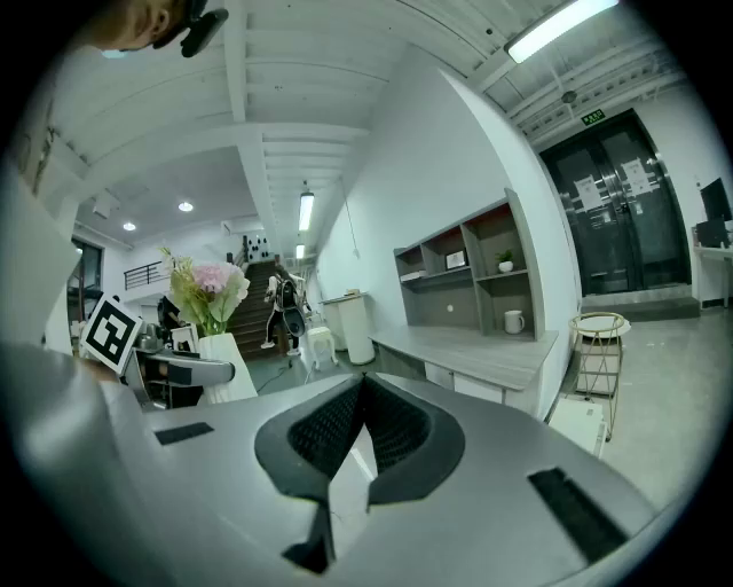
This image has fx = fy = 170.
[request] Relative to the camera, is the surface at 481,256 nearer than the surface at 399,165? Reply YES or NO.
[reply] YES.
[request] Is it the surface at 377,208 or the surface at 345,220 that's farther from the camera?
[reply] The surface at 345,220.
[request] What's the camera's distance to the surface at 377,187?
[reply] 162 cm.
[request] From where this photo was taken, how far away is the surface at 277,171?
[reply] 197 cm.
